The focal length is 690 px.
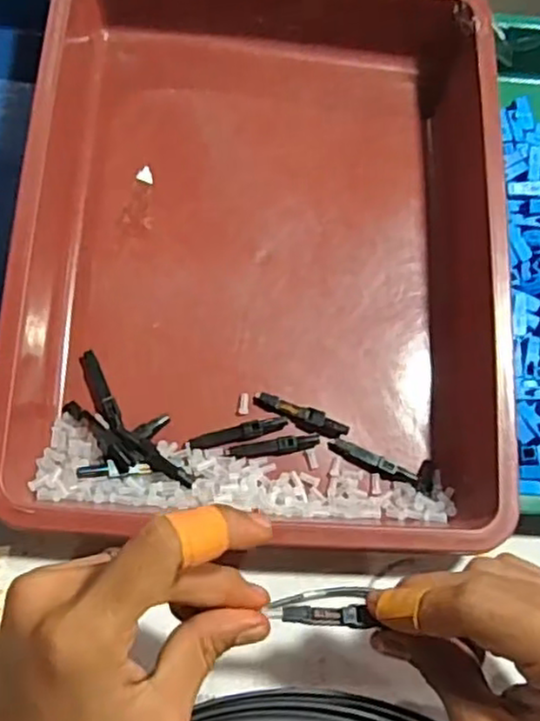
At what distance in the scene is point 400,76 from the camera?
18.95 inches

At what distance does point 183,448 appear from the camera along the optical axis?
15.12 inches

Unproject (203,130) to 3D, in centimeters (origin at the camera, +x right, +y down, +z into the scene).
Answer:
(-4.3, -14.8, 44.9)

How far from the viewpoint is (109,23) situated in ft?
1.485

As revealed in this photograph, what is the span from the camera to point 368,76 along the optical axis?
18.83 inches

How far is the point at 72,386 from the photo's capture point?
38.6 centimetres

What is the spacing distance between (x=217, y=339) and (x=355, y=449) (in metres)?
0.103

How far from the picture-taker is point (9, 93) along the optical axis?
0.440 metres

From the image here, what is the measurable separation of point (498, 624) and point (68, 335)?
0.884 feet

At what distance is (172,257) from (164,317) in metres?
0.039

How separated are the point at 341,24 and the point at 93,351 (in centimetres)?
27.1

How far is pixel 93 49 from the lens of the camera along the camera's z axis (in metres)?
0.451

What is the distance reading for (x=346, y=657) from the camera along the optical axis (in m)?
0.333

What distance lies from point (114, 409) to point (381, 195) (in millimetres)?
218

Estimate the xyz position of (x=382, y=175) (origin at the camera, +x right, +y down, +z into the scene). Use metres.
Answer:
(0.072, -0.120, 0.456)

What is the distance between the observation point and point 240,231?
433 millimetres

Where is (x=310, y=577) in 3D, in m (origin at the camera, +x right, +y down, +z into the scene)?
(0.021, 0.115, 0.361)

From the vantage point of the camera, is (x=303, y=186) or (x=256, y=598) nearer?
(x=256, y=598)

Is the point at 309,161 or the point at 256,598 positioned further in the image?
the point at 309,161

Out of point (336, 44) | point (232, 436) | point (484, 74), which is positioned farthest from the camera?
point (336, 44)

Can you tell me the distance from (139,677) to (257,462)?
0.161 meters

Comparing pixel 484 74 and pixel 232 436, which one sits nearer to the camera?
pixel 232 436

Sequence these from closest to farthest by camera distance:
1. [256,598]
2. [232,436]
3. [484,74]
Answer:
1. [256,598]
2. [232,436]
3. [484,74]
